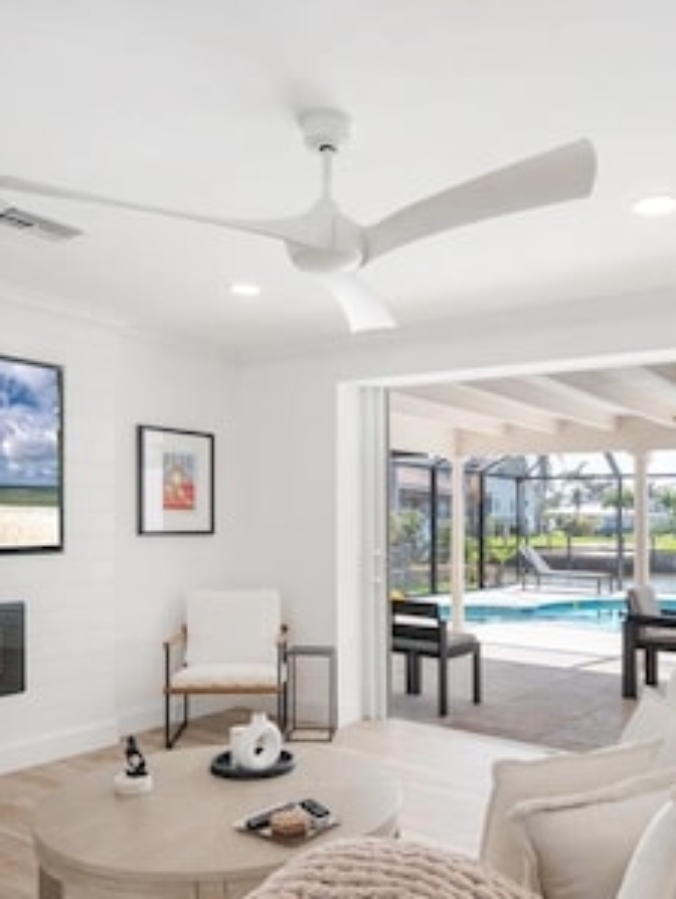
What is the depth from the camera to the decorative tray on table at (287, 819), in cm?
231.1
